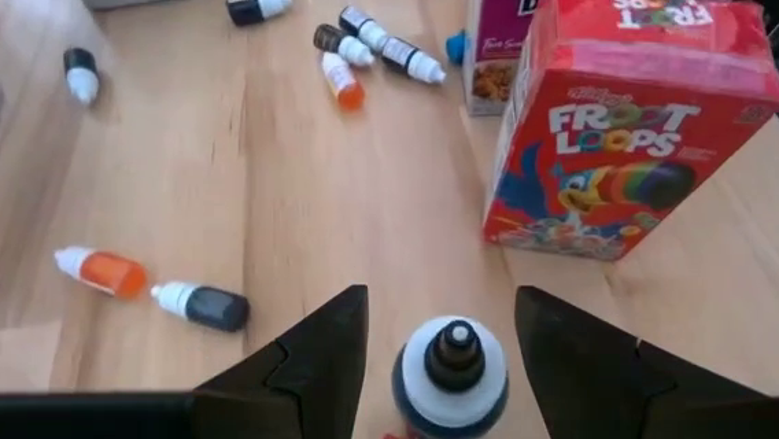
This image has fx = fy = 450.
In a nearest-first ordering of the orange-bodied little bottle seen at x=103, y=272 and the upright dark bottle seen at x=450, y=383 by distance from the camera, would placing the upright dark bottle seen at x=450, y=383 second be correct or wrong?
wrong
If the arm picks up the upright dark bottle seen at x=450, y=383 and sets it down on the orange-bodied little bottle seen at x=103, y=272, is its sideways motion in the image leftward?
yes
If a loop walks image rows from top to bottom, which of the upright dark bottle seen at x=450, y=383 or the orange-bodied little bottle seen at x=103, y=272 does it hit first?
the orange-bodied little bottle
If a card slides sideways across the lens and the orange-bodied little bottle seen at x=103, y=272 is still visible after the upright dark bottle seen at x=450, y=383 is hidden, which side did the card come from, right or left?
right
